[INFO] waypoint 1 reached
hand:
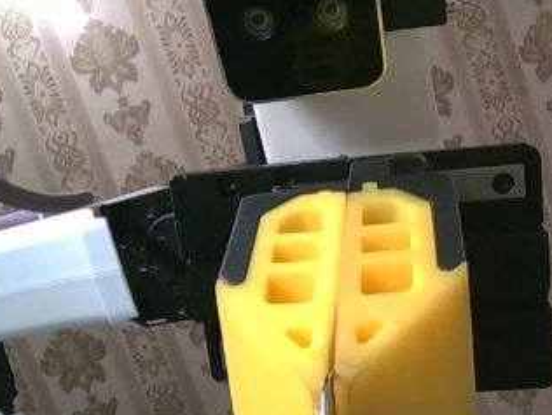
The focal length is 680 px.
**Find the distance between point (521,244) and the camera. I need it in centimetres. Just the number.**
18

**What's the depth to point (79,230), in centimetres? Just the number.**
31

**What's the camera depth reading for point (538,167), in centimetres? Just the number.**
18

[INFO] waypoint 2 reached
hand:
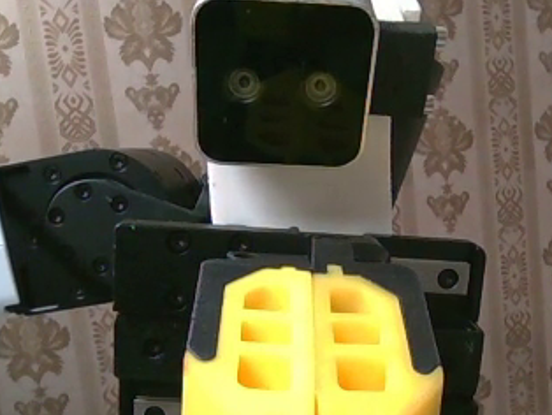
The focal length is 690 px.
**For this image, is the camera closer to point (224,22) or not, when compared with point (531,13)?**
yep

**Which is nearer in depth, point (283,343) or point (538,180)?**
point (283,343)

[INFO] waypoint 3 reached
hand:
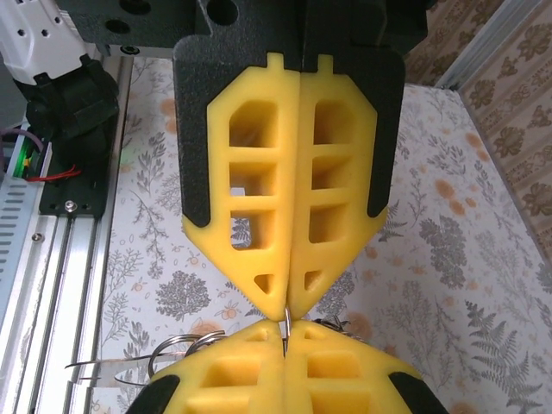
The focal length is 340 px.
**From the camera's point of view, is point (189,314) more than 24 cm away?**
yep

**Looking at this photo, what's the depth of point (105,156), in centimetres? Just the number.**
45

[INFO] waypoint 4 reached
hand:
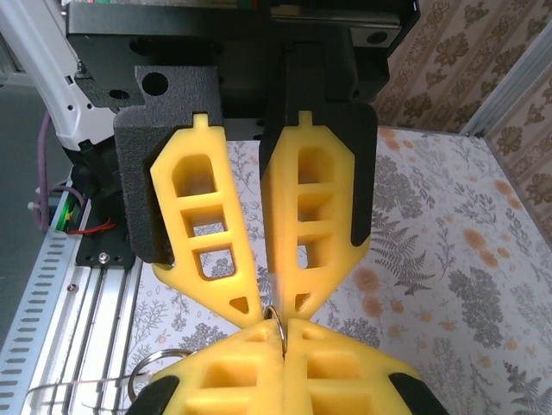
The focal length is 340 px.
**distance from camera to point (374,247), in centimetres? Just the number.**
54

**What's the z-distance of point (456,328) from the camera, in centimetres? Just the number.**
49

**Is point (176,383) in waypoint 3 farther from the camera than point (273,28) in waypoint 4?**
nope

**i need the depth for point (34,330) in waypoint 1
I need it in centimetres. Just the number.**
34

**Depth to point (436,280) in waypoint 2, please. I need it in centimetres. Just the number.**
19

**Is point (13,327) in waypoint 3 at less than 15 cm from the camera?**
nope

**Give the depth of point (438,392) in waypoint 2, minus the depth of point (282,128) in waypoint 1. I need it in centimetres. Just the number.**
-13

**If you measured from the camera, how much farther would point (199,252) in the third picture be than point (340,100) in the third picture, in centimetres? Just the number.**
36

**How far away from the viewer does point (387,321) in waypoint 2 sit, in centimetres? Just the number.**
14

